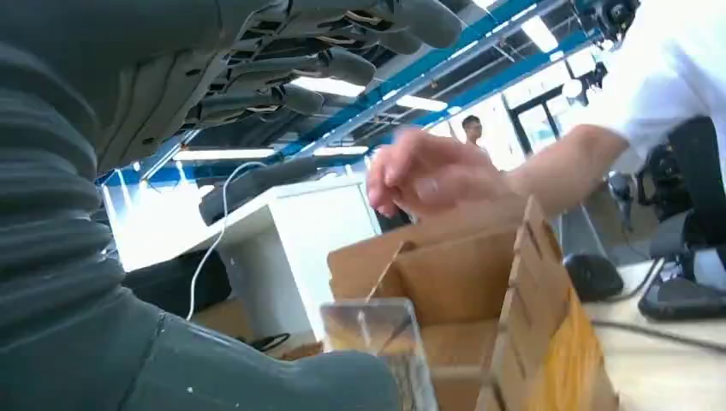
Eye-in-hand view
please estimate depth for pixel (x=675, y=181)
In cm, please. The distance between the lens and pixel (x=675, y=181) is 142.3 centimeters.
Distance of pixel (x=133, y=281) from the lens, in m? Pixel (x=133, y=281) lies at roughly 0.668 meters from the camera.
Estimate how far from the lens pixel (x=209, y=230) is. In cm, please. Pixel (x=209, y=230) has a depth from the camera of 64.4 centimeters.
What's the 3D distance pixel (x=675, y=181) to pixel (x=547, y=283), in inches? Measured in 3D, the distance from pixel (x=675, y=181) to pixel (x=547, y=283) is 65.5 inches.
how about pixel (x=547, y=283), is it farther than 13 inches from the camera no
